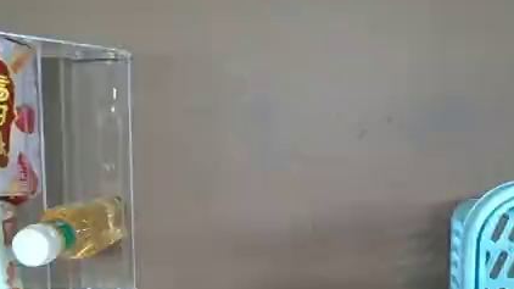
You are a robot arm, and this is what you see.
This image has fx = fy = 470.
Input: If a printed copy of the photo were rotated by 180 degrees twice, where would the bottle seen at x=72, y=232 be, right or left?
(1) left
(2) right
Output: (1)
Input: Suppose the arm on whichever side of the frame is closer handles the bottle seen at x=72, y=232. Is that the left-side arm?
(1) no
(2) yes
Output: (2)
